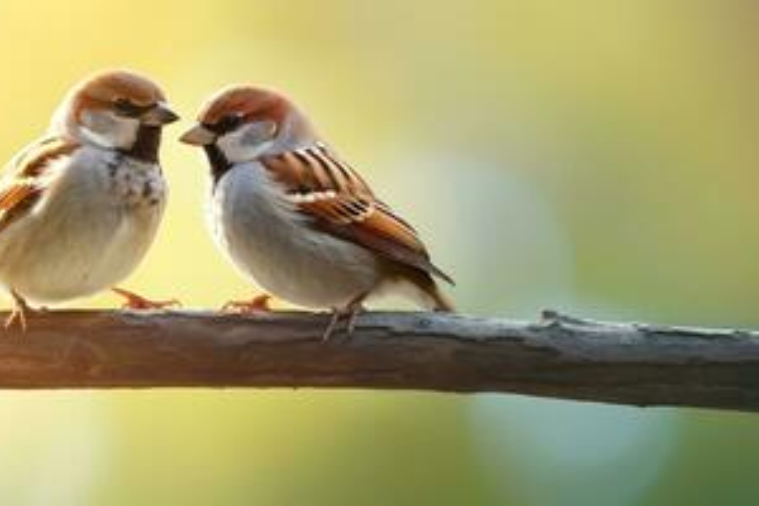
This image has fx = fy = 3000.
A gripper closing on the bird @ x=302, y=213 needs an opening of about 0.08 meters.
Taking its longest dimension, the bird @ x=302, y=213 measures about 0.14 meters.
